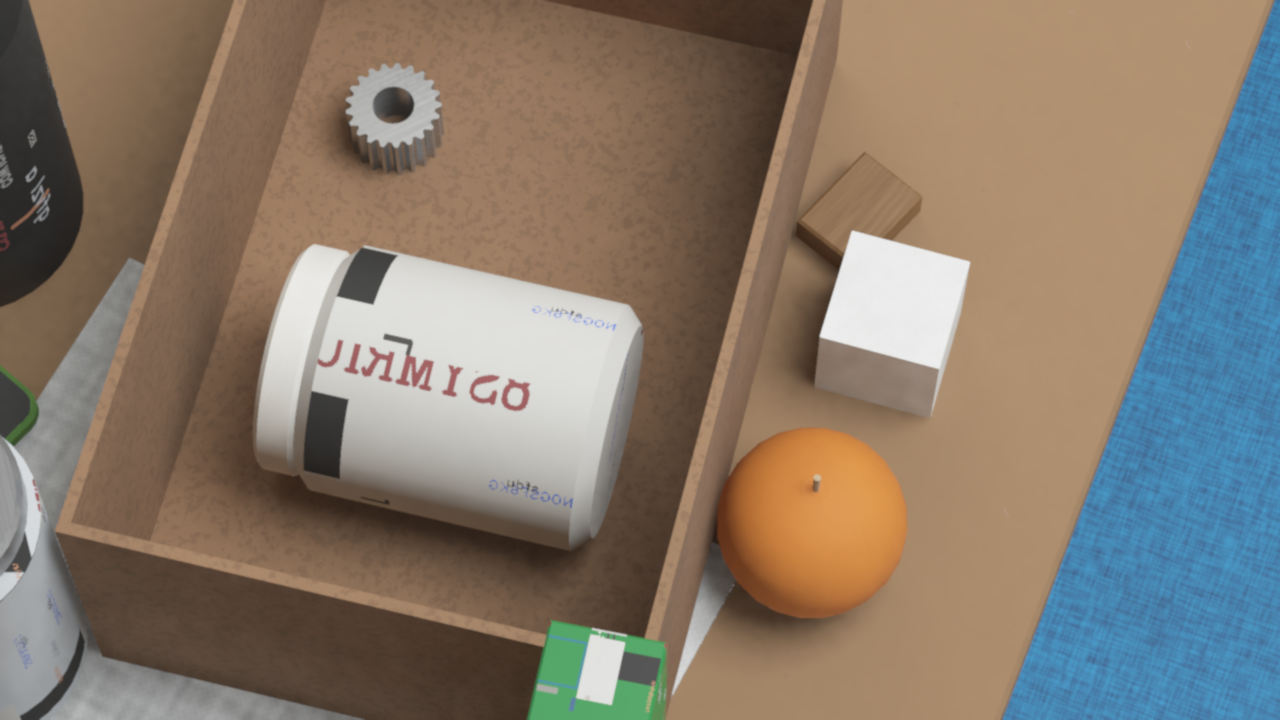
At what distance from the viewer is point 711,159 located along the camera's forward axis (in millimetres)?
1413

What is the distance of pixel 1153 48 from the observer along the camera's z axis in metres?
1.44

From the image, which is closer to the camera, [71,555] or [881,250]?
[71,555]

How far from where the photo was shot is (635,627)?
4.382 feet

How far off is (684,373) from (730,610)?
0.09 m

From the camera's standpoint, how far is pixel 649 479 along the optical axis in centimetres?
135.9

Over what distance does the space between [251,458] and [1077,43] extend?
35.5 centimetres

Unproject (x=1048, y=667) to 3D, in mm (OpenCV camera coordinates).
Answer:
(220, 166, 2023)

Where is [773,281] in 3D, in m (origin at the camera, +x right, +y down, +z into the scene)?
(0.049, -0.029, 1.366)

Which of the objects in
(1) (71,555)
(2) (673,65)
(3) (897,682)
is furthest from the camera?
(2) (673,65)

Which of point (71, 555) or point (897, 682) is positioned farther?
point (897, 682)

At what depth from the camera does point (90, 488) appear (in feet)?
4.08

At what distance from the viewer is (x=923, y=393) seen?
4.452 ft

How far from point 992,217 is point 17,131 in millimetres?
365

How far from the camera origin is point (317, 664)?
1282mm

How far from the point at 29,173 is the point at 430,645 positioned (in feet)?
0.78

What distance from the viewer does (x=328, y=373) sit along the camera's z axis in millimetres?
1284

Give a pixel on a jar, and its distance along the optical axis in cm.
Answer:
(448, 393), 128.0 cm
